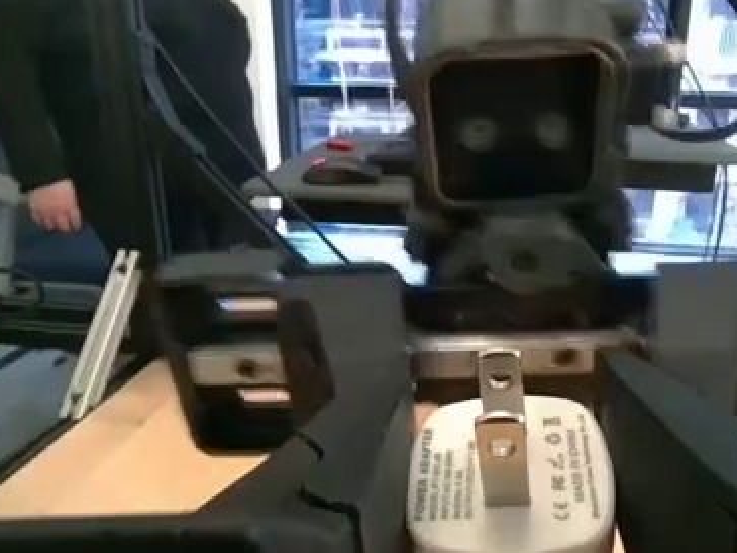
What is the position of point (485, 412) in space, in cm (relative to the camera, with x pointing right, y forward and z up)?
(1.6, 8.7, -1.8)

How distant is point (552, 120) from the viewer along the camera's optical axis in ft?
0.496

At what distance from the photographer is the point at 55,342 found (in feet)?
2.258

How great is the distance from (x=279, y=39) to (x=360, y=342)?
11.660 feet

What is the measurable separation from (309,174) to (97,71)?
1.816 feet

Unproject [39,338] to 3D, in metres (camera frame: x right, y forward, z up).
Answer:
(-0.324, 0.694, -0.061)

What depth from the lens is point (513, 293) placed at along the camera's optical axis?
0.527 feet

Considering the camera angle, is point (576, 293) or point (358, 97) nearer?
point (576, 293)

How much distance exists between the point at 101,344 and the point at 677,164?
79.9 cm

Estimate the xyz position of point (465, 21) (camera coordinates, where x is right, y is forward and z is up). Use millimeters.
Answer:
(22, 143, 57)

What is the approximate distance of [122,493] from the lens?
0.465 meters

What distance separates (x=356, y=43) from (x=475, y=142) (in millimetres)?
3439

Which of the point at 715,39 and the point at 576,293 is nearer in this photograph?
the point at 576,293

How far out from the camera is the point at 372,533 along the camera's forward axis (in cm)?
6.9

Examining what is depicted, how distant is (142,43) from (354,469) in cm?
56.6

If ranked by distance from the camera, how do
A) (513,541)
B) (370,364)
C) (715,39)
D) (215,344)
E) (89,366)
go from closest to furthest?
(513,541), (370,364), (215,344), (89,366), (715,39)

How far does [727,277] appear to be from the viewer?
0.133 meters

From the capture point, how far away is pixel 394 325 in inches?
5.93

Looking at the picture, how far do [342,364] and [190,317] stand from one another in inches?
1.78

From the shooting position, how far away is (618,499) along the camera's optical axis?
0.086 m

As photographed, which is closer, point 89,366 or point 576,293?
point 576,293

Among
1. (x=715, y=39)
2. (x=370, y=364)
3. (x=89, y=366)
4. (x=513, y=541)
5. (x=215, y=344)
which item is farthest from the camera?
(x=715, y=39)

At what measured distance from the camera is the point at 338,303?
0.151 meters
